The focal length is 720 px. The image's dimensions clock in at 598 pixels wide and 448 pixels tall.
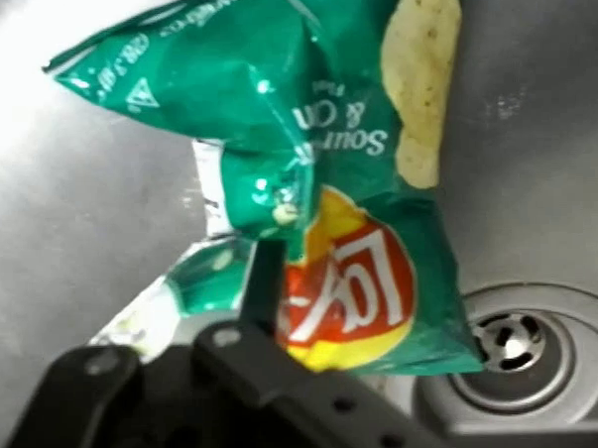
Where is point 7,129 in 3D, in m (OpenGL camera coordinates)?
(-0.102, 0.033, -0.258)

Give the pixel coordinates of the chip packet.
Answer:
(350, 95)

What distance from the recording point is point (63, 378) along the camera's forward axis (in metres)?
0.109

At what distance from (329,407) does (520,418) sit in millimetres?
259

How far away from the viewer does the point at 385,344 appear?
0.198 metres

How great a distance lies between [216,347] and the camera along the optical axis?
0.110 meters

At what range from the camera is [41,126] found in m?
0.256

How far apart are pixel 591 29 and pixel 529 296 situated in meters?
0.102

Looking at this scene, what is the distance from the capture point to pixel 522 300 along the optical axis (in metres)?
0.273

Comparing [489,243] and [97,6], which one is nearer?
[97,6]

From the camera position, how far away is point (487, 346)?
1.023 ft

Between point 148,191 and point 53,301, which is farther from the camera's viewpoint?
point 53,301

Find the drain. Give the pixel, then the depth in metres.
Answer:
(587, 353), 0.298 metres

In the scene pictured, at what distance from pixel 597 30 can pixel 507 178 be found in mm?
58

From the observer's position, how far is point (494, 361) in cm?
31.8

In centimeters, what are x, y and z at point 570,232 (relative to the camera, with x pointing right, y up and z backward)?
(9.8, -0.3, -25.7)

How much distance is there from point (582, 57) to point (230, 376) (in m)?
0.178

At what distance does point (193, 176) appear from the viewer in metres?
0.260
